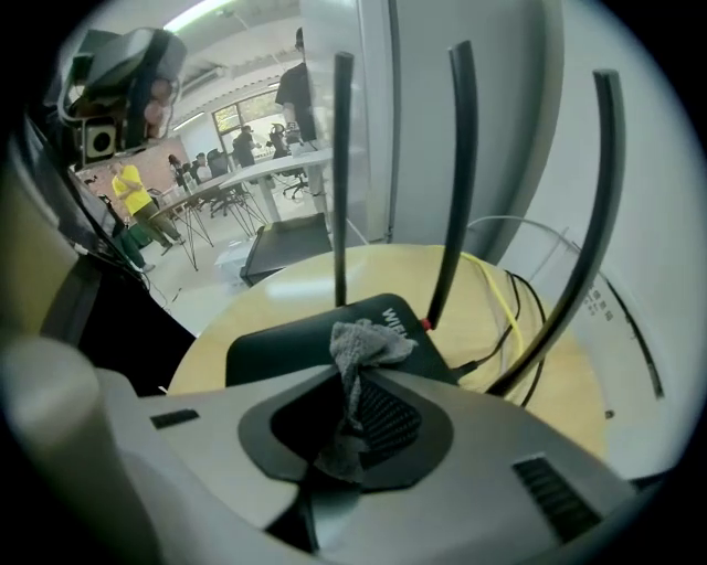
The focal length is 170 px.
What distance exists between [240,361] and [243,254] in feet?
4.132

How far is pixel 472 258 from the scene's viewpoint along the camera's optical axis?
0.231 m

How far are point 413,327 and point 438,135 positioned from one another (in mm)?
334

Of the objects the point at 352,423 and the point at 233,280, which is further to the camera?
the point at 233,280

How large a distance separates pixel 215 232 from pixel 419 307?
2.856 m

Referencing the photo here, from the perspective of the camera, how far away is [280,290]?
0.772 ft

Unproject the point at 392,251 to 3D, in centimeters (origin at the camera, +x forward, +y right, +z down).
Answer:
(27.5, 6.7, -5.0)

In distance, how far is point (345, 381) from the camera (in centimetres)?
9.9

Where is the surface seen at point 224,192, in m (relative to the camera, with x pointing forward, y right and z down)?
(2.275, -2.220, -1.530)

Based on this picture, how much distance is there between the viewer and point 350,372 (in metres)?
0.099

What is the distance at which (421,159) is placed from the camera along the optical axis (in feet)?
0.839

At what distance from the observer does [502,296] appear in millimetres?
195

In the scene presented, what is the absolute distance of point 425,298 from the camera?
20.8 cm

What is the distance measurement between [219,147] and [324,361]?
3409mm

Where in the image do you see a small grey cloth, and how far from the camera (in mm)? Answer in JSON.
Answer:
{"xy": [361, 342], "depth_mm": 102}

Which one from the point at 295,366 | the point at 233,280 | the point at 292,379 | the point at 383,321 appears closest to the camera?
the point at 292,379

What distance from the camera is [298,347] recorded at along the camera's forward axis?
129 millimetres

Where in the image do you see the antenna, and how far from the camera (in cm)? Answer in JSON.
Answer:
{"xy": [340, 177], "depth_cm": 8.9}

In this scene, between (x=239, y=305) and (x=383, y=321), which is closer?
(x=383, y=321)
